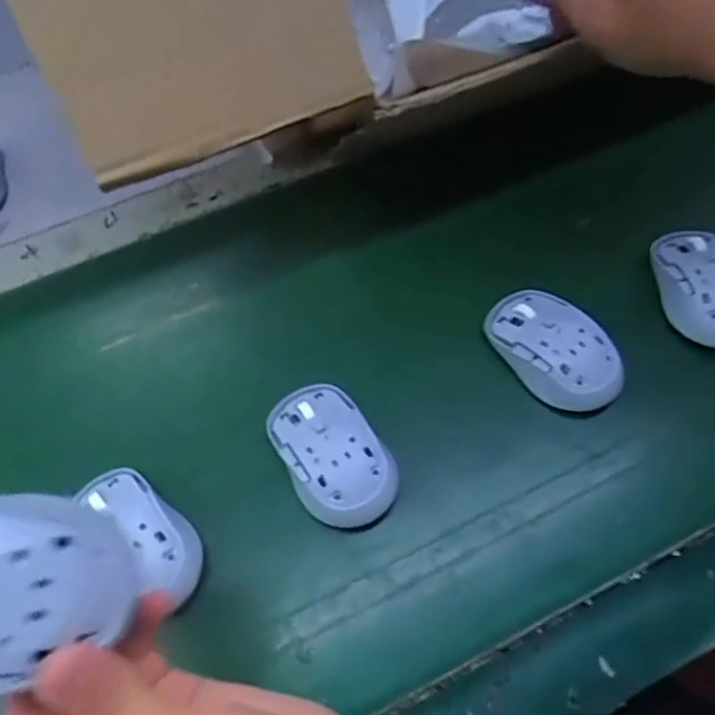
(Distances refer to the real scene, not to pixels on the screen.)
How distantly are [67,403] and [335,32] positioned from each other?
0.394m

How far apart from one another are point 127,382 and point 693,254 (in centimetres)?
47.4

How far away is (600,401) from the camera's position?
1.375 feet

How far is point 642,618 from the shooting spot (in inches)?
14.47

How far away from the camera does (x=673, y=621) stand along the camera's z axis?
1.193 ft

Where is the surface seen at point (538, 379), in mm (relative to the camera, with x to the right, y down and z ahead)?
(123, 15, 424)

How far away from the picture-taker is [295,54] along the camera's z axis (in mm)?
372

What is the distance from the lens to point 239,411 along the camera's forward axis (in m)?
0.596

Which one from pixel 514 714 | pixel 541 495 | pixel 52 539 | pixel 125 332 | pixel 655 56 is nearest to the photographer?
pixel 52 539

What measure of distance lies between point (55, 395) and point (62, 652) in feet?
1.304

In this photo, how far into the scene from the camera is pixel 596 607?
1.227 ft

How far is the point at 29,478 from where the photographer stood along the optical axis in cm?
57.7

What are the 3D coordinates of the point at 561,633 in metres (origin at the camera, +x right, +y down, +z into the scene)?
(0.120, 0.163, 0.369)

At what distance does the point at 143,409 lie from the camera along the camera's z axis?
0.579 meters

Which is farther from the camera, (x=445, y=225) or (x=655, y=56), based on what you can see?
(x=445, y=225)

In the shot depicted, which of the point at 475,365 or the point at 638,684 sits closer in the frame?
the point at 638,684

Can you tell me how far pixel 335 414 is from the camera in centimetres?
40.9

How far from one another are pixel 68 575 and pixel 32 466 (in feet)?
1.382

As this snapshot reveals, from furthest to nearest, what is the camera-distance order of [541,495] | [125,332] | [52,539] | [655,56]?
[541,495] > [125,332] > [655,56] > [52,539]

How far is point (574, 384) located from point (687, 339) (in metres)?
0.099

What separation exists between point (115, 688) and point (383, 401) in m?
0.405

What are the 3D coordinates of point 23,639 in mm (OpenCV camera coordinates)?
(-103, 87, 193)

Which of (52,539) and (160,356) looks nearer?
(52,539)
